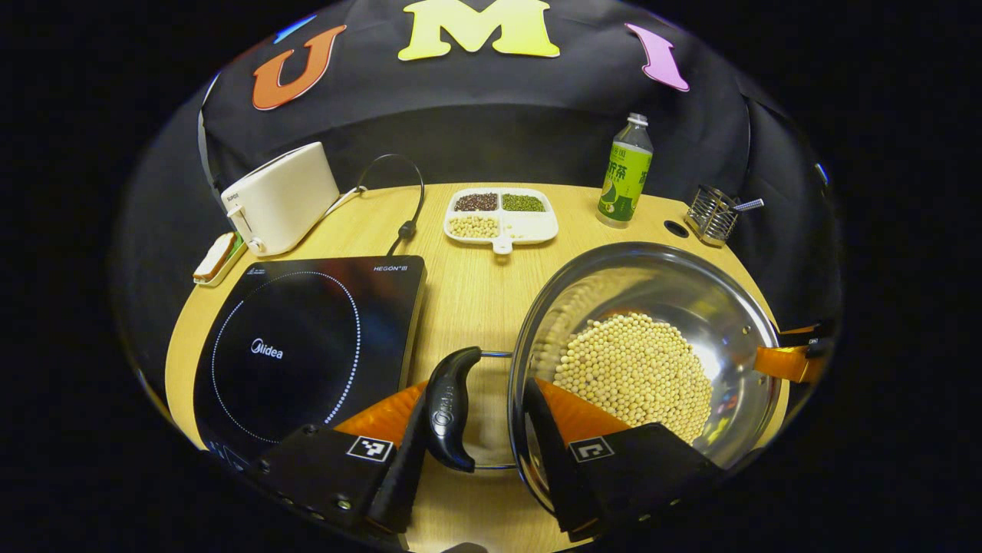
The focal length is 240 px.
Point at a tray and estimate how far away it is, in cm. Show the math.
Pixel: (526, 227)
Edges: (443, 221), (557, 221)
Size in pixels = 557 − 443 = 114 px
Real size ≈ 15.6 cm
Depth = focal length × real size ÷ size in pixels = 240 × 15.6 ÷ 114 = 32.8 cm
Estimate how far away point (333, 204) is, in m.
0.400
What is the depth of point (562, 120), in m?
0.392
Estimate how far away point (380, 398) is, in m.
0.123
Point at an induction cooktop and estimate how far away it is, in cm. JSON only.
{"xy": [308, 344], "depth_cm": 14.5}
